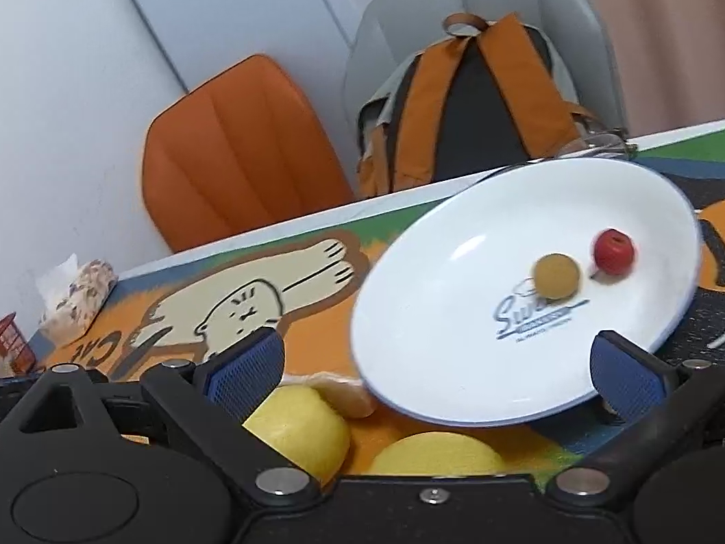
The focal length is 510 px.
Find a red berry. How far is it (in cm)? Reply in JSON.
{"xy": [615, 251], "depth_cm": 27.3}
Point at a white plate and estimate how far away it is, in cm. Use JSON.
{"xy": [455, 341], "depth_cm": 29.9}
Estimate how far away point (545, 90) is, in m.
0.64
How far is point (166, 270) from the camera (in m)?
0.64
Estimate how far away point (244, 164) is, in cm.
113.0
